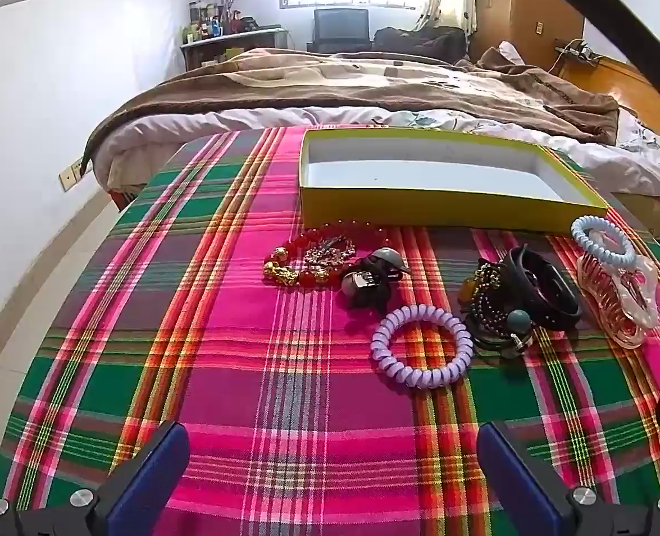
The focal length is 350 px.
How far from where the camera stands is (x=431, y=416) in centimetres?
14.2

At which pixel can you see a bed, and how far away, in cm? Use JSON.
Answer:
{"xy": [339, 87], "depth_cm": 91.7}

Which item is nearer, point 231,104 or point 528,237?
point 528,237

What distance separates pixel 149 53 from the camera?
1668 mm

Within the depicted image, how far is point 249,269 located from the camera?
226 mm

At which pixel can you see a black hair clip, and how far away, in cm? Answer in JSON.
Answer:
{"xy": [373, 280], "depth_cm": 19.3}

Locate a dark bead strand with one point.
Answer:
[494,303]

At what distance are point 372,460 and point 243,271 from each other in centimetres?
14.5

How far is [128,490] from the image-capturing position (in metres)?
0.06

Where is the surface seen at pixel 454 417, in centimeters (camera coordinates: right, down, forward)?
(5.8, 6.7, 14.1)

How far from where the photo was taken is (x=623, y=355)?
0.16 m

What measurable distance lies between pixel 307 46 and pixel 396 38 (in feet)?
2.30

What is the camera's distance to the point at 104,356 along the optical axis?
0.17 meters

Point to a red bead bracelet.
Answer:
(317, 258)

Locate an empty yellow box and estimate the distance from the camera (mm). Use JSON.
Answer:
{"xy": [429, 207], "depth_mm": 248}

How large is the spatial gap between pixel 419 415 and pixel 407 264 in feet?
0.36

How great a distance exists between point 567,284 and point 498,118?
805 mm

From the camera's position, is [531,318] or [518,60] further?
[518,60]

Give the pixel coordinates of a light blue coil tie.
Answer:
[603,240]

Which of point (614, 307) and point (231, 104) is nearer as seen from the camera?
point (614, 307)

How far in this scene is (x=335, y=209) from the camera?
249 millimetres

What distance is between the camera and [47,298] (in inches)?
38.38

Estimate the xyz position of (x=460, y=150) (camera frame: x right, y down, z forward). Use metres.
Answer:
(0.147, -0.140, 0.363)
